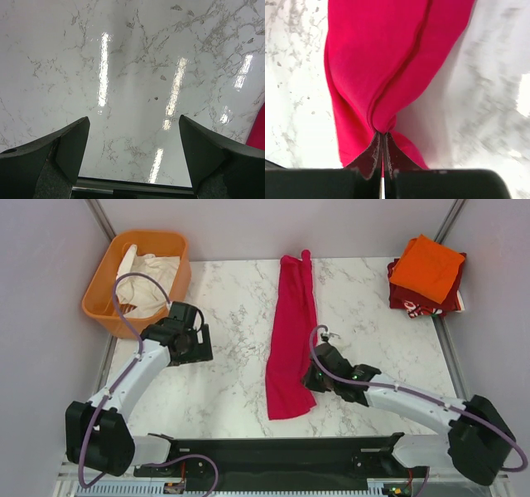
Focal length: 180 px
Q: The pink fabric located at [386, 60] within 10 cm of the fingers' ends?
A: Yes
